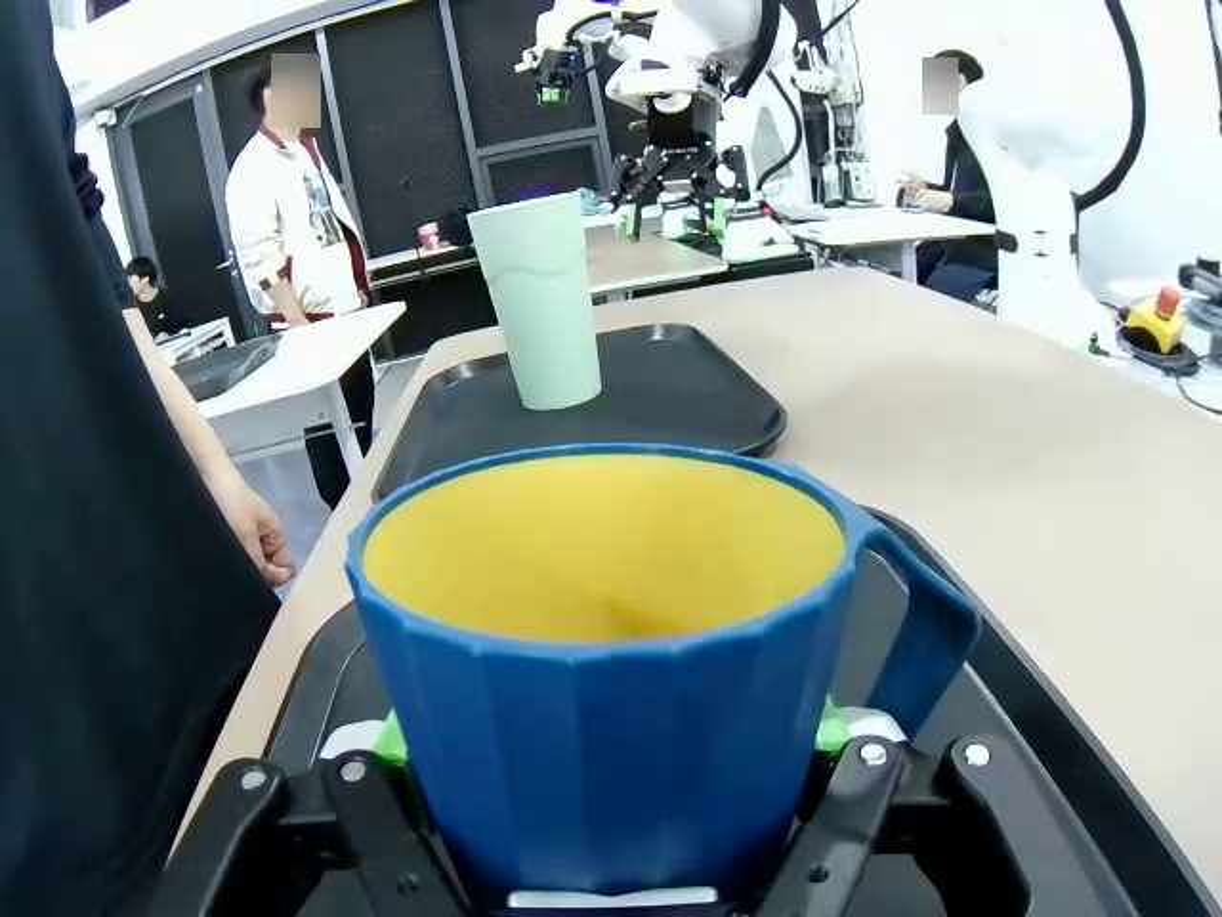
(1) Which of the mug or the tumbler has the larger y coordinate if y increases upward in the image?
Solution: the tumbler
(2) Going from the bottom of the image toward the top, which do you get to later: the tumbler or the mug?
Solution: the tumbler
